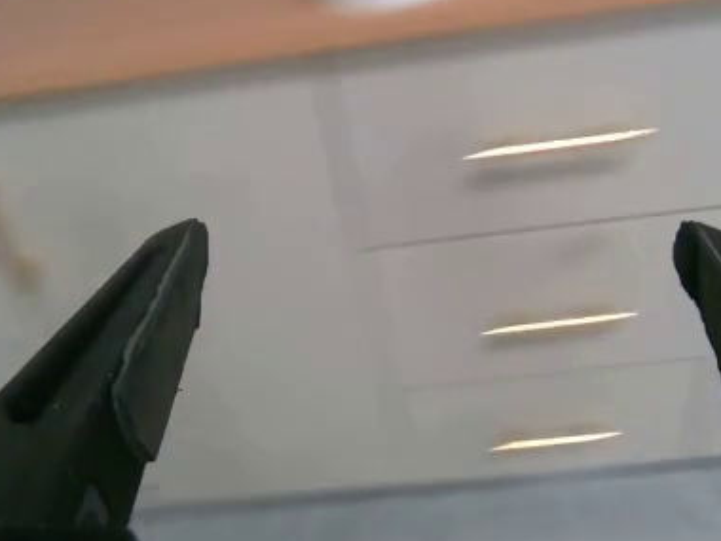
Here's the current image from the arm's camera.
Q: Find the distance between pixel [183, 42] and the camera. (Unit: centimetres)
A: About 55.4 cm.
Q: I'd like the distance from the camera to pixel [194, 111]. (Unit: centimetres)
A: About 56.7 cm.
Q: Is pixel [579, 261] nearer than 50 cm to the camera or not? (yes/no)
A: No.
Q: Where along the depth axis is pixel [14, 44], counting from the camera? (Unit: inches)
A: About 25.6 in.
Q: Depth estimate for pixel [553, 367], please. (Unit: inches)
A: About 30.0 in.
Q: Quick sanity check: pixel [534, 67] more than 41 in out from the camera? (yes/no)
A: No.
